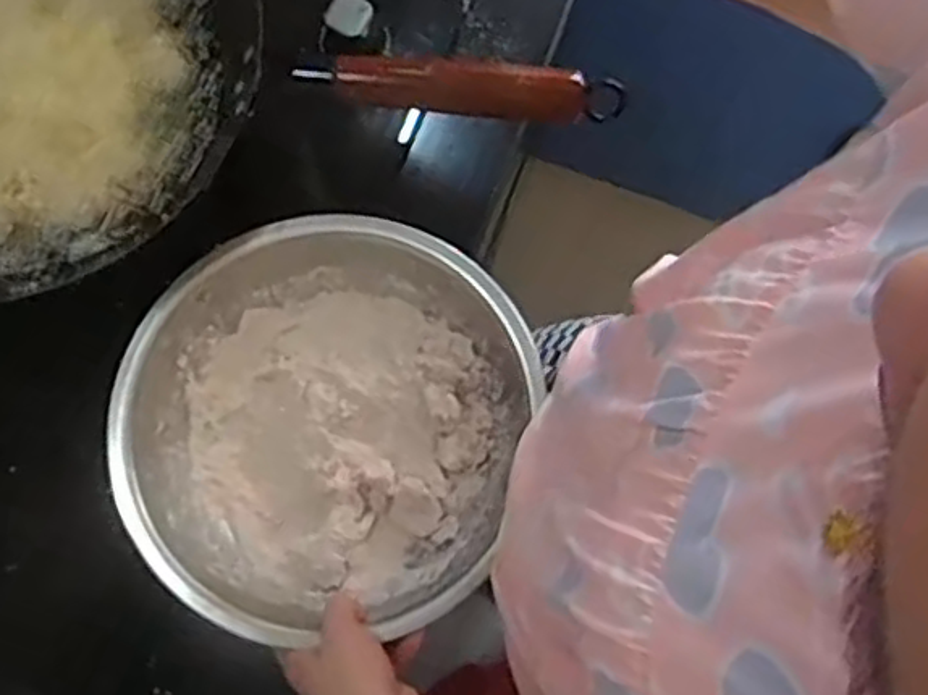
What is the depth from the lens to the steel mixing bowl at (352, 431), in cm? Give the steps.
Opposite edges: (110, 394), (544, 394)
Physical size parallel to the image plane ≈ 30.0 cm
Apparent size = 544 - 110 = 434 px
Focal length ≈ 930 px
Depth = focal length * physical size / apparent size = 930 * 30.0 / 434 = 64.3 cm
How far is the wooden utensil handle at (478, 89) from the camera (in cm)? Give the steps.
Opposite edges: (292, 68), (624, 104)
Physical size parallel to the image plane ≈ 20.8 cm
Apparent size = sqrt((624 - 292)^2 + (104 - 68)^2) = 334 px
Depth = focal length * physical size / apparent size = 930 * 20.8 / 334 = 57.9 cm
